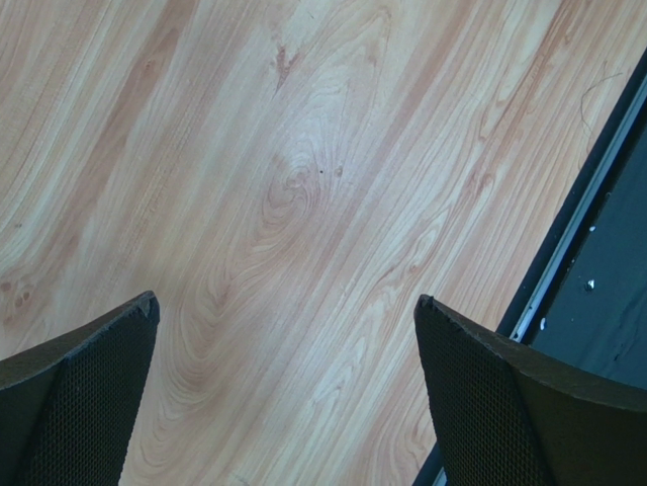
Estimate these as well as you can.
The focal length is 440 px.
Q1. Which is closer: the point at [150, 128], the point at [631, 378]? Tell me briefly.
A1. Going with the point at [150, 128].

Q2. Not the pixel distance, the real one: how far is the point at [494, 398] from the point at [631, 378], in millimetres? Tell me briefly.
A2. 303 millimetres or so.

Q3. Estimate depth: the point at [494, 398]. Answer in millimetres. Answer in a sentence.
A3. The depth is 93 millimetres.

Q4. depth check: the point at [110, 255] beyond the point at [557, 39]? True or false?
A4. false

Q5. How far does the point at [45, 33] lie from the point of view of this shot, in millimetres? Answer in a sentence.
A5. It's about 214 millimetres away.

Q6. The point at [110, 255] and the point at [557, 39]: distance, in millimetres? Tell me briefly.
A6. Approximately 304 millimetres.

Q7. how far is it the point at [150, 128] to the point at [45, 33]
Answer in millimetres. Tell me briefly.
A7. About 69 millimetres apart.

